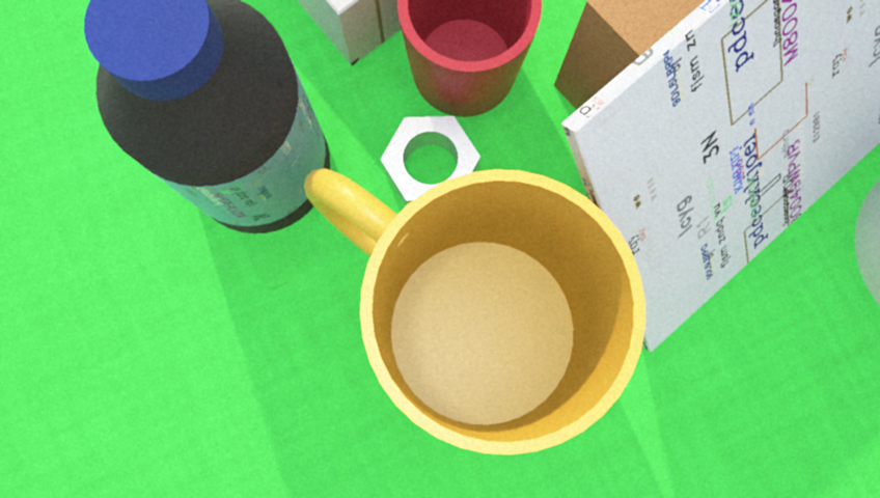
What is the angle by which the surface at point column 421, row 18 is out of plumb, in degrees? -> 4 degrees
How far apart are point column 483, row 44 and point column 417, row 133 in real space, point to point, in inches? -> 2 inches
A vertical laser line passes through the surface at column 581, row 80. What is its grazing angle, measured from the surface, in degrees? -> 0 degrees
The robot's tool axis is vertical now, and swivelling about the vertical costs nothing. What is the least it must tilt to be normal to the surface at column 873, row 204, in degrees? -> 90 degrees
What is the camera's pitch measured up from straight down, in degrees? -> 10 degrees
